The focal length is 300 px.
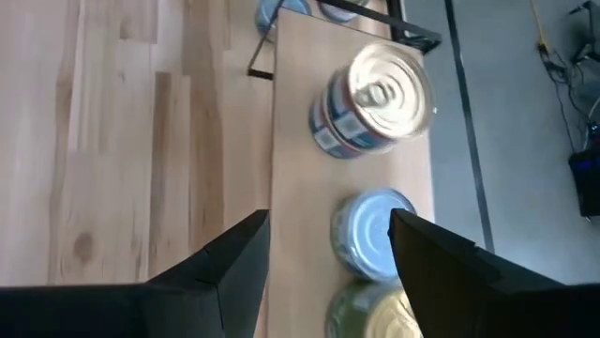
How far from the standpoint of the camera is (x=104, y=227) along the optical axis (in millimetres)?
346

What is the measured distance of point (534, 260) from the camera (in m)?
1.94

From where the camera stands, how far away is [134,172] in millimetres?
369

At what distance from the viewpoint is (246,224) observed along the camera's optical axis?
90mm

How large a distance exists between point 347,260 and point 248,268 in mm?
217

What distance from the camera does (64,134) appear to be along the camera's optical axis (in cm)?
34.8

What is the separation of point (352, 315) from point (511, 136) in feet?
7.74

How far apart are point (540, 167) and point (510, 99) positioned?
54.1 centimetres

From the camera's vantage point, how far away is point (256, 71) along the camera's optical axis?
459 millimetres

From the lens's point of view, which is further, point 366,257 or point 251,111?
point 251,111

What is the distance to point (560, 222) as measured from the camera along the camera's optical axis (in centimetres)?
212.6

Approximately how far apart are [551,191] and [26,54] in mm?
2789

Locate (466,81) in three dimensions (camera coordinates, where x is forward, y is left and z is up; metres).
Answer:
(2.056, -1.093, 0.600)

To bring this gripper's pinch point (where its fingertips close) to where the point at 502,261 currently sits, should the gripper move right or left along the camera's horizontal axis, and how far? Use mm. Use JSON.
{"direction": "right", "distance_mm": 33}

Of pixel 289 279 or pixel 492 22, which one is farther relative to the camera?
pixel 492 22

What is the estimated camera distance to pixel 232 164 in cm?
41.9

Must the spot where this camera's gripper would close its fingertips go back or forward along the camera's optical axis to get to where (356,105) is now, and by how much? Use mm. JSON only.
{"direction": "forward", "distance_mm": 134}

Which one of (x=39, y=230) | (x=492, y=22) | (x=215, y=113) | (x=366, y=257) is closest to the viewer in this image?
(x=366, y=257)

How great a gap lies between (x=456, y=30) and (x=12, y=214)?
2.49 meters

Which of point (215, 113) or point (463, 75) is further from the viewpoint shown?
point (463, 75)

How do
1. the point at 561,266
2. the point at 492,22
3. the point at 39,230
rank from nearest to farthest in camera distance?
the point at 39,230
the point at 561,266
the point at 492,22

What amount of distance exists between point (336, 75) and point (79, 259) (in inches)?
13.31

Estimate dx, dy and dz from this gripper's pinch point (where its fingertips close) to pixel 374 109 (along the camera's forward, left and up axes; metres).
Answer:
(0.141, -0.046, 0.068)

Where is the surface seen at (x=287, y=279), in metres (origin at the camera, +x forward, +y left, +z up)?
(0.275, 0.018, -0.100)

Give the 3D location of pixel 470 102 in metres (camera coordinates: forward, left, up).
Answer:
(2.020, -1.098, 0.445)

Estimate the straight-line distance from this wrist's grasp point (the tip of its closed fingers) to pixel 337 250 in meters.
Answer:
0.19

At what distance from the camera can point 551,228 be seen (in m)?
2.08
